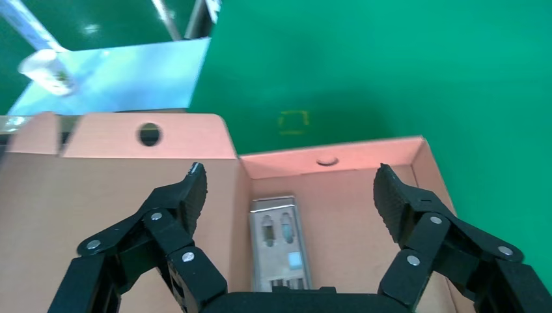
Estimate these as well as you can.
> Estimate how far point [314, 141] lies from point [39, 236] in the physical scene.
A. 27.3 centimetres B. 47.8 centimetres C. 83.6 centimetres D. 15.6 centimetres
A. 27.3 centimetres
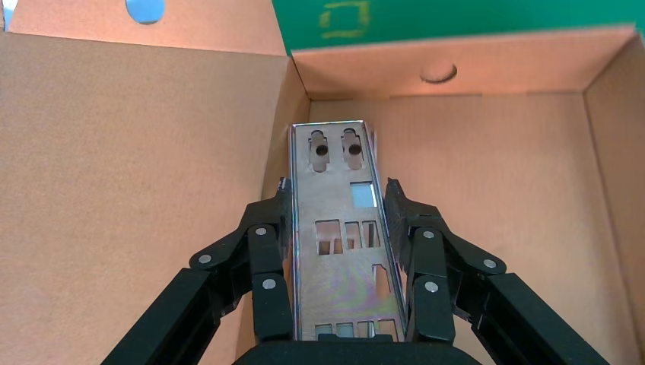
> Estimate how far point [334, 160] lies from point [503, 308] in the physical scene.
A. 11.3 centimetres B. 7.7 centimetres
A. 11.3 centimetres
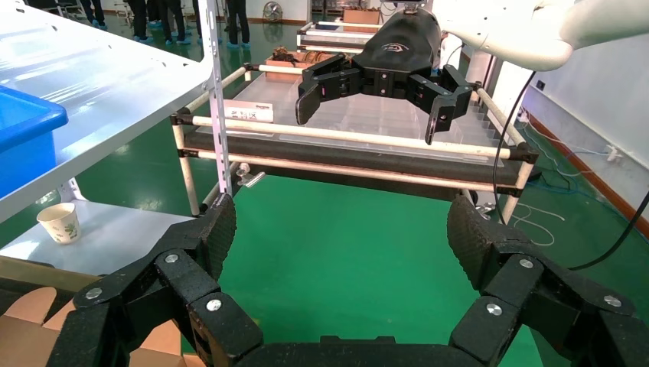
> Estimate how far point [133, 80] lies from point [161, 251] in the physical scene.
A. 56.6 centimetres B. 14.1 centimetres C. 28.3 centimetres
A. 56.6 centimetres
